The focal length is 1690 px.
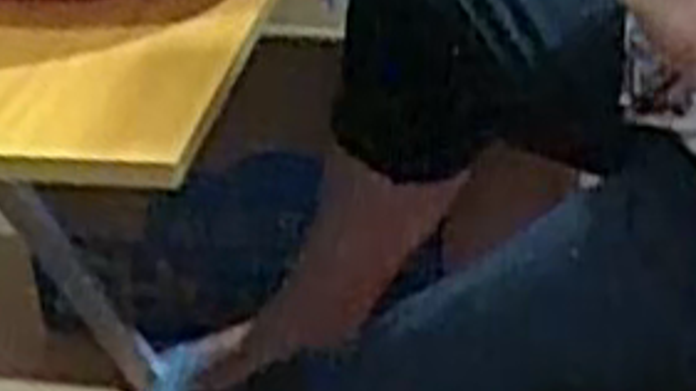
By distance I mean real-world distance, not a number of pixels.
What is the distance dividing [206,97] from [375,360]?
182mm

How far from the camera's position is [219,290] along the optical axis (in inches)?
59.75

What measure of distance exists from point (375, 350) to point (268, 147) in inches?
15.35

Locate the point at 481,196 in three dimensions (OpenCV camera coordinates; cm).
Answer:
(10.6, 0.1, 133.5)

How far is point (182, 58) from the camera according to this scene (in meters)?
0.962

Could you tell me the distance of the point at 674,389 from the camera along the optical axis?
959 mm

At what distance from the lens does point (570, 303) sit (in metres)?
0.930

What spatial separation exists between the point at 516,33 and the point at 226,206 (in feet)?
1.188

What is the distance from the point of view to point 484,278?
0.967 m

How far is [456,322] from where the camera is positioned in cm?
96.6

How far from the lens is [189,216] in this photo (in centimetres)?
142.2

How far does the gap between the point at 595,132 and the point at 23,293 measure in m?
0.664

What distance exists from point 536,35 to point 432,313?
25.8cm

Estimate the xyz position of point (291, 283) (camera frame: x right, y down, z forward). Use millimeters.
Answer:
(-50, 77, 1492)

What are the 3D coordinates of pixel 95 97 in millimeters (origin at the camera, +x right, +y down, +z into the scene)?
(-138, -54, 922)

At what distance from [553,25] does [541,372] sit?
0.283 m

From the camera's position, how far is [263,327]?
1533mm

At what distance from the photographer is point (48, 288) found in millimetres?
1420
